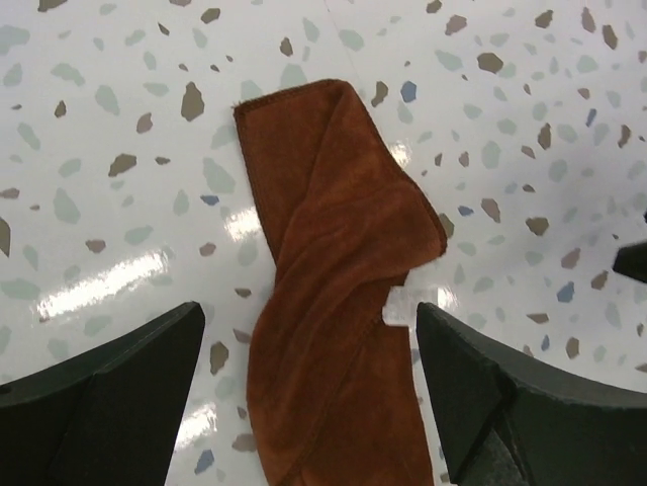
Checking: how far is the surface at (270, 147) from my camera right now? Estimated at 253 millimeters.
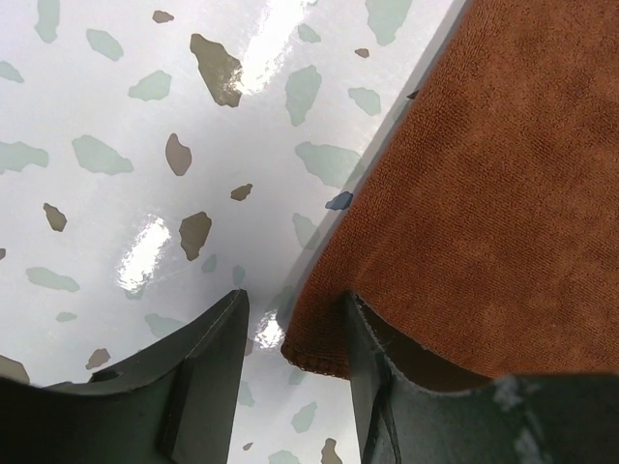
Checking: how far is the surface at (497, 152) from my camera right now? Estimated at 147 millimeters.
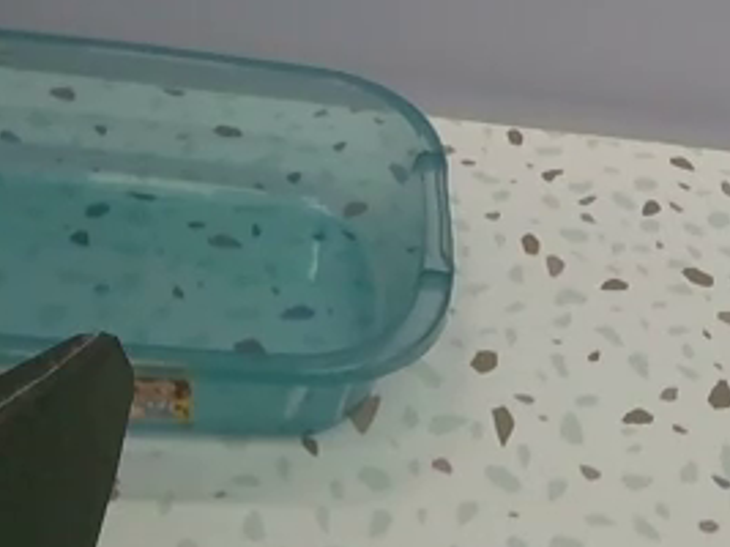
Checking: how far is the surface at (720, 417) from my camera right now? Estimated at 597 millimeters.
